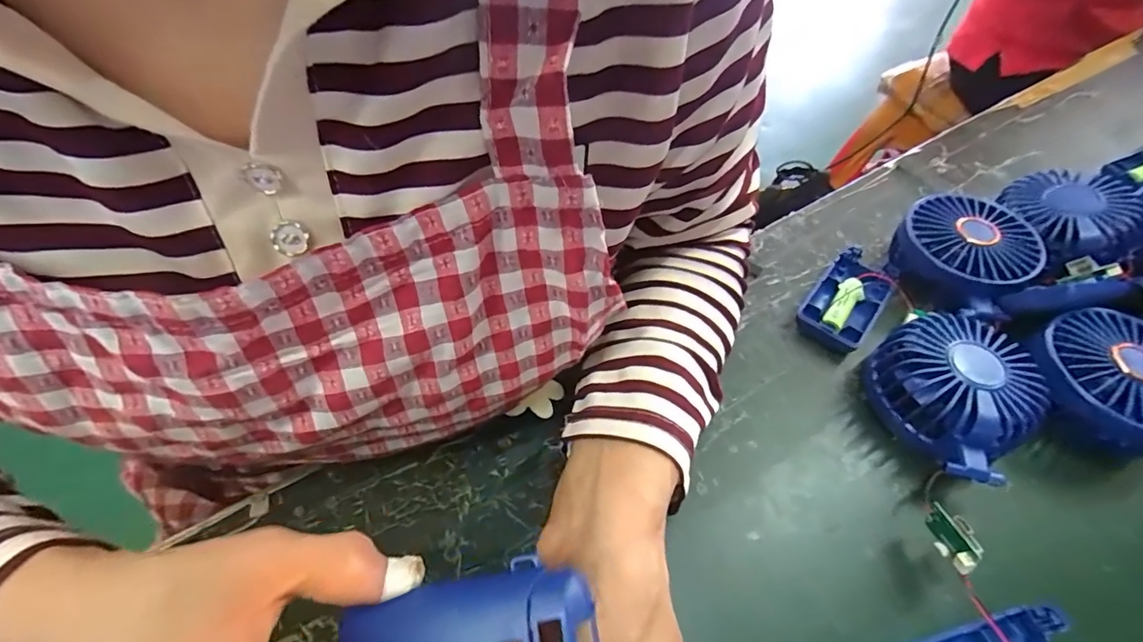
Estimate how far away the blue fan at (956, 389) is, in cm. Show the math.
Endpoints: (884, 339), (1026, 439)
Actual size ~ 10.6 cm
Apparent size = sqrt((1026 - 884)**2 + (439 - 339)**2) = 174 px
Focal length ~ 510 px
Distance = focal length * actual size / apparent size = 510 * 10.6 / 174 = 31.1 cm
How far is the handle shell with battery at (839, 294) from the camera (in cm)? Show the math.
Endpoints: (862, 249), (804, 336)
Actual size ~ 7.6 cm
Apparent size = sqrt((862 - 804)**2 + (336 - 249)**2) = 105 px
Distance = focal length * actual size / apparent size = 510 * 7.6 / 105 = 36.9 cm
